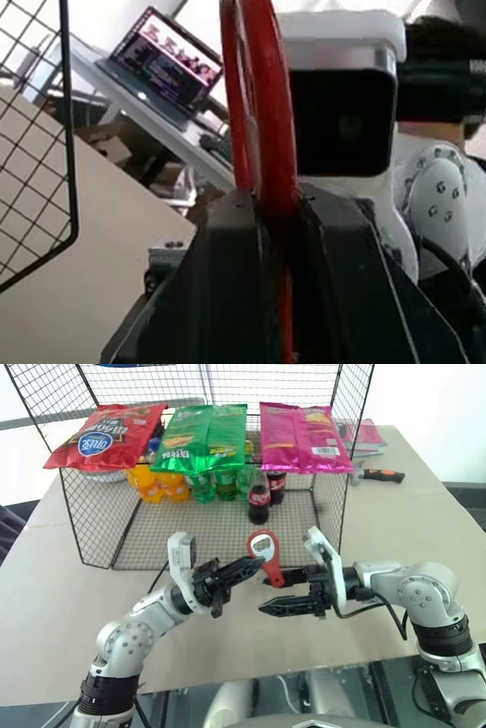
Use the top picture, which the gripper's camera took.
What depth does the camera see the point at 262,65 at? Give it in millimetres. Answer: 85 millimetres
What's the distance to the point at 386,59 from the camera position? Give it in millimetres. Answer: 164 millimetres
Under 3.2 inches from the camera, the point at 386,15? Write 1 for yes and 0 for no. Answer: 0
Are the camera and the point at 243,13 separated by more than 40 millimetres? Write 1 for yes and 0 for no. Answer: 1
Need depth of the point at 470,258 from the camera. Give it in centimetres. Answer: 26.9 centimetres
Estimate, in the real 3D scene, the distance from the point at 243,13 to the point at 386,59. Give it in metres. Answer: 0.083 metres
